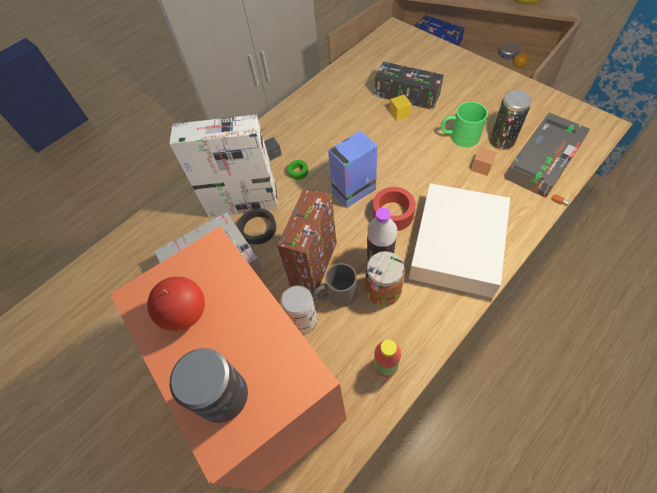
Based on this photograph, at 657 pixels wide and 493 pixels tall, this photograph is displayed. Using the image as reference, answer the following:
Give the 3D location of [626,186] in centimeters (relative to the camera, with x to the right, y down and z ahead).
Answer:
(150.4, -30.5, 220.4)

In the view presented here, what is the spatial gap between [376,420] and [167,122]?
7.780ft

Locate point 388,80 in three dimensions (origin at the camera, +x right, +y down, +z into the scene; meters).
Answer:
(0.179, -0.492, 1.291)

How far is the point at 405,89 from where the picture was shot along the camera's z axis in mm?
1296

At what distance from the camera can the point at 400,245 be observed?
1084mm

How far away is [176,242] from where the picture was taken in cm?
106.2

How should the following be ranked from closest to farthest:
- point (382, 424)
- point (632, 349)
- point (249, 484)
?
point (249, 484) → point (382, 424) → point (632, 349)

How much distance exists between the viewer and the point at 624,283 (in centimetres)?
193.9

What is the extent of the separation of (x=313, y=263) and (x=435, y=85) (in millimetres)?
690

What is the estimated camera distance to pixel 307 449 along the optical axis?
0.841 meters

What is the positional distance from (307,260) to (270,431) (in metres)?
0.366

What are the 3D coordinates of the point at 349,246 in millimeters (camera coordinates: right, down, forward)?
(52, -1, 1093)

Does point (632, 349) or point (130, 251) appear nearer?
point (130, 251)

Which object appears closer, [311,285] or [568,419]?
[311,285]

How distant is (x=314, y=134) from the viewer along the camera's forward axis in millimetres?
1298

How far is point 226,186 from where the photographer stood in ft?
3.504

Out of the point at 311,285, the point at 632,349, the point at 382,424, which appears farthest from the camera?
the point at 632,349

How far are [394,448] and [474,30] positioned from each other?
6.151 ft

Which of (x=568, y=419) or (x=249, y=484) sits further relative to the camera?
(x=568, y=419)

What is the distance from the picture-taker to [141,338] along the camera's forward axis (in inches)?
26.77

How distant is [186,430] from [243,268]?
0.849ft

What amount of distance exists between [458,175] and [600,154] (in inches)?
15.37

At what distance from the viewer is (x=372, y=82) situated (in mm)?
1397
